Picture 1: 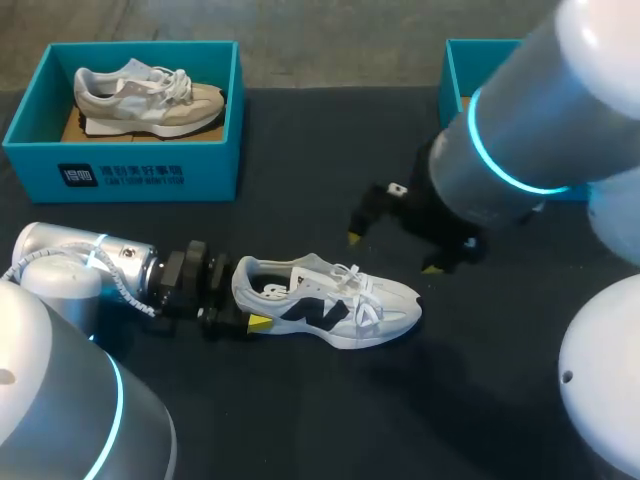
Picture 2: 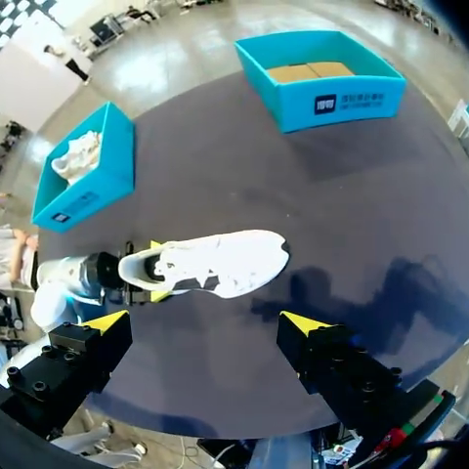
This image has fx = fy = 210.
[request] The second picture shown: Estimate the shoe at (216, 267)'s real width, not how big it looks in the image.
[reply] about 3.7 inches
